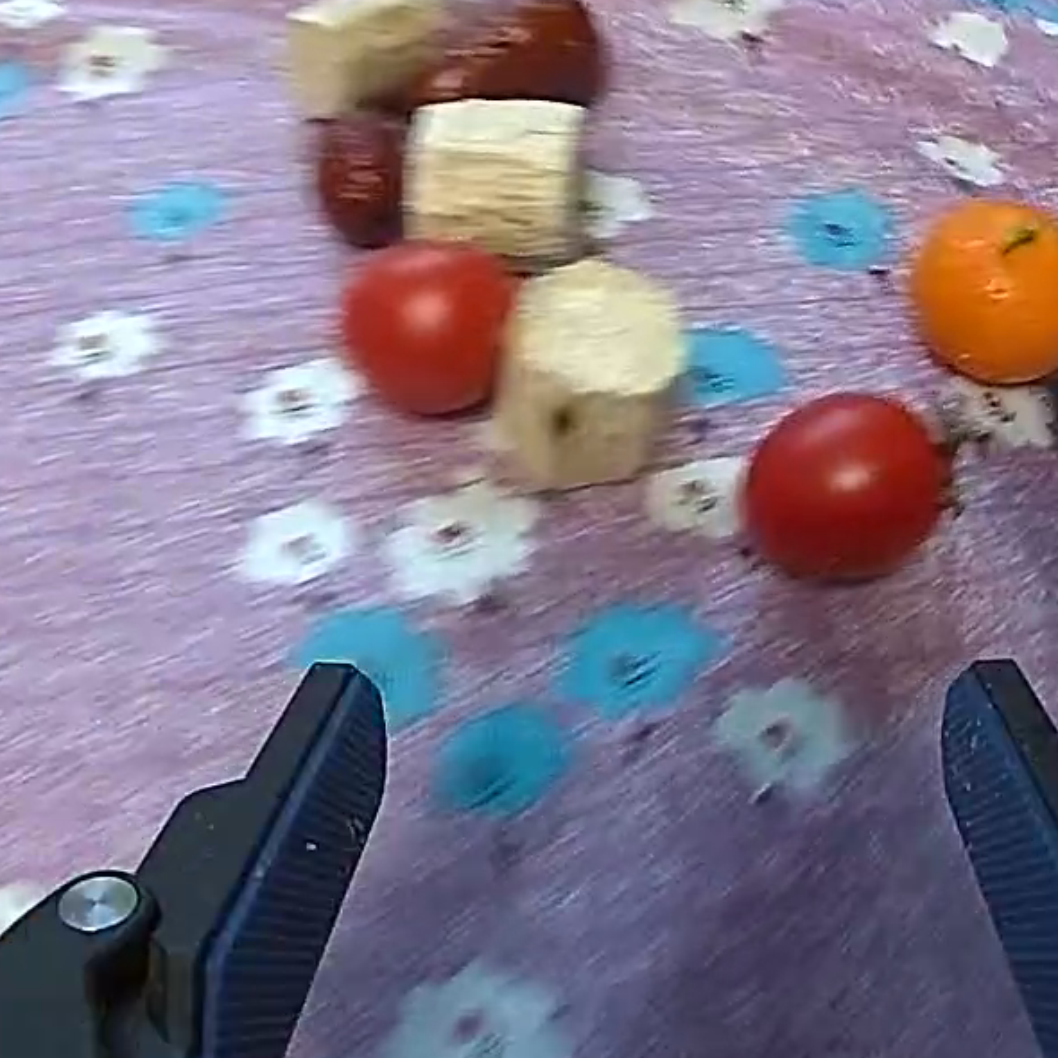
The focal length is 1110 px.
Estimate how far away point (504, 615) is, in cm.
17.3
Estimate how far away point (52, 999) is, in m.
0.061
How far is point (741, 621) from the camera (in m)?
0.176
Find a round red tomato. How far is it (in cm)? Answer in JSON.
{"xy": [850, 470], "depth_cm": 16.8}
